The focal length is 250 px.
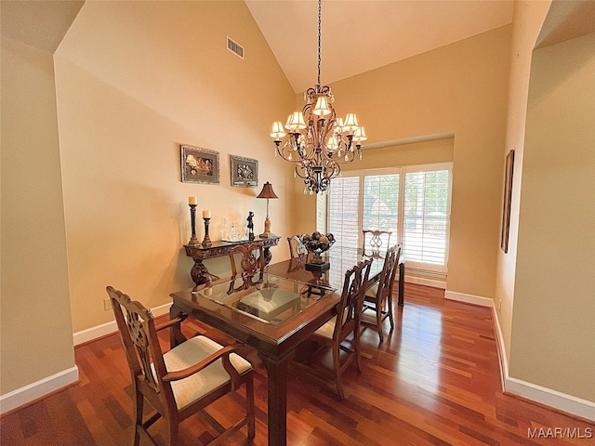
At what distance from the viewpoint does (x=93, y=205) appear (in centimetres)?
247

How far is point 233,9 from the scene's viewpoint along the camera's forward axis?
3662mm

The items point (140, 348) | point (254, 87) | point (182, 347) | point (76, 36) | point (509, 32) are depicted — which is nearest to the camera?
point (140, 348)

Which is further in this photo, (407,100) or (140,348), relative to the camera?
(407,100)

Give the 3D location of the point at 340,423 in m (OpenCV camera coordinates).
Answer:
(0.28, 1.30, 1.59)

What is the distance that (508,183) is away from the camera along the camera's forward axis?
259 centimetres

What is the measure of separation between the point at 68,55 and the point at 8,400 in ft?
9.27

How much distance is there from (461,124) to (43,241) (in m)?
4.69

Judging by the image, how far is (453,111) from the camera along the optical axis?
3.49 m

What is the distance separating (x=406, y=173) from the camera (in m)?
4.16

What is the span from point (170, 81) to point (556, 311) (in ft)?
14.2

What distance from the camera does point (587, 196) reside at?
1586mm

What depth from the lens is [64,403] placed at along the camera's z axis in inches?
69.1

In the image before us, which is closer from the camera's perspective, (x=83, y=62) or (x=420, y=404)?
(x=420, y=404)

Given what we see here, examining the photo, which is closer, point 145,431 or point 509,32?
point 145,431

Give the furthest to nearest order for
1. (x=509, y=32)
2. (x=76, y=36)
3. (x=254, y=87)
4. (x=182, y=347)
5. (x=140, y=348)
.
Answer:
(x=254, y=87), (x=509, y=32), (x=76, y=36), (x=182, y=347), (x=140, y=348)

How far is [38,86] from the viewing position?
1.67 metres

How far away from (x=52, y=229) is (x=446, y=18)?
485cm

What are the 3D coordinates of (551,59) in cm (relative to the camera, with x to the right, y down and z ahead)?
(172, -111, 166)

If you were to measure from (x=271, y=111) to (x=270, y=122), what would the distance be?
0.66 feet

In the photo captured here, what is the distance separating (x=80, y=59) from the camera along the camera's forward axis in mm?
2334

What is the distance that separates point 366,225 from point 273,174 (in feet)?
6.58

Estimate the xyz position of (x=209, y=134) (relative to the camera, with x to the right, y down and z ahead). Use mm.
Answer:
(-1247, -1261, 3480)
